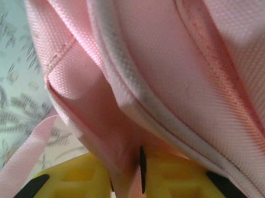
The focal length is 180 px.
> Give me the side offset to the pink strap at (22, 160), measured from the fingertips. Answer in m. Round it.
Left 0.09 meters
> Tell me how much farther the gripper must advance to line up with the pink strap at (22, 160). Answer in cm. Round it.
About 4 centimeters
